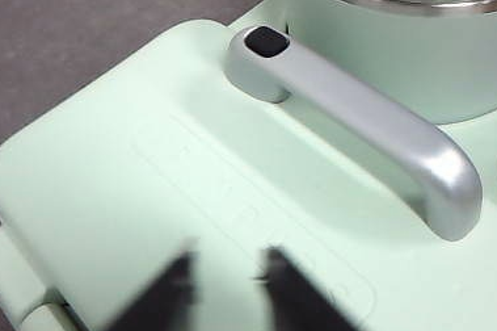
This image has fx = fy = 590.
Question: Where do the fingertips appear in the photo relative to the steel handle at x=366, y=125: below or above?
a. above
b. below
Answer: b

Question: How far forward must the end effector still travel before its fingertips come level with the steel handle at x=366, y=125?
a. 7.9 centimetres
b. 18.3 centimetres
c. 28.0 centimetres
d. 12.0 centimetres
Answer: d

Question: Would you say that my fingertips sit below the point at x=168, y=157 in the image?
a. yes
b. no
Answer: a

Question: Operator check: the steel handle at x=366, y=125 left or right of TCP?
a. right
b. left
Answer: a

